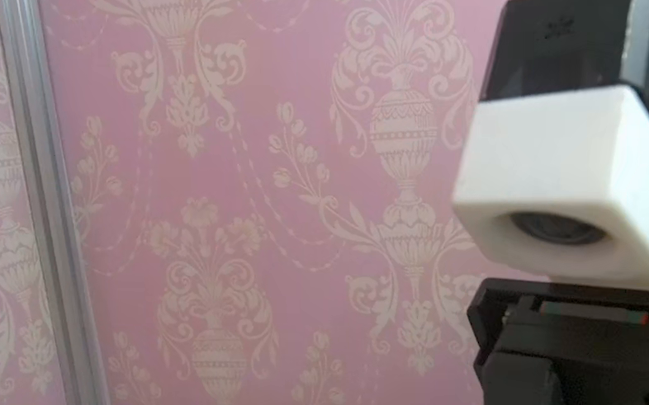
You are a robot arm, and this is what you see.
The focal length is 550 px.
* **point (131, 156) depth from viewpoint (inches):** 30.7
* **point-to-point distance point (206, 109)–point (206, 374) (inches):** 13.4
* **point (466, 55) distance from point (272, 37) (inches):** 9.1
